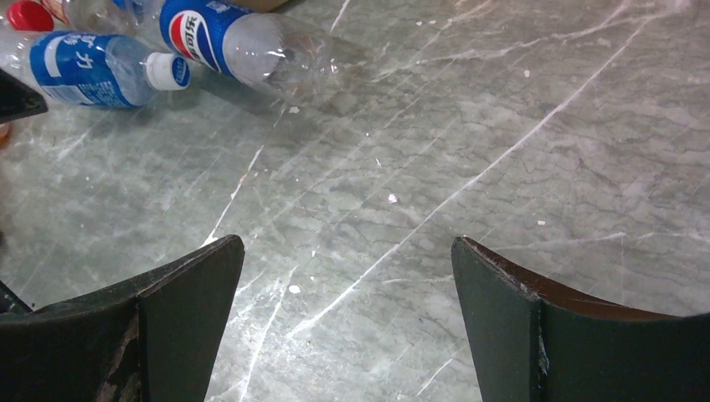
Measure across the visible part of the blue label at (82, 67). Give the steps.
True size: about 5.9 cm
Endpoints: (80, 104), (84, 33)
Size in the image = sqrt((84 - 80)^2 + (104 - 33)^2) = 71 px
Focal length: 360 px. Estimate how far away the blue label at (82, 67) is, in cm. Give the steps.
Distance = focal length * true size / size in the image = 360 * 5.9 / 71 = 29.9 cm
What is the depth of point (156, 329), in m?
0.09
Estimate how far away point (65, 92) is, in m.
0.31
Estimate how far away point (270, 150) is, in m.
0.29
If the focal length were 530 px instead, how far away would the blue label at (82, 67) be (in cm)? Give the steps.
Distance = focal length * true size / size in the image = 530 * 5.9 / 71 = 44.0 cm
